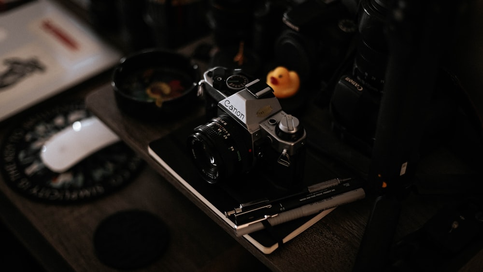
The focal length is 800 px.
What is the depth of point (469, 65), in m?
0.85
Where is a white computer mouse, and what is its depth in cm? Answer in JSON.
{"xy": [76, 144], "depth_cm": 99.6}
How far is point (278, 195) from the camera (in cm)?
81.0
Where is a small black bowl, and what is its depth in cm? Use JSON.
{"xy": [155, 83], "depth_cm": 97.0}
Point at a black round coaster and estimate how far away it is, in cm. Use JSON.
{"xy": [130, 239], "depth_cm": 89.9}
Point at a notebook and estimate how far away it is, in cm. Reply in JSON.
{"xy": [234, 189], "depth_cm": 82.1}
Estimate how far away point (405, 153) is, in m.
0.74
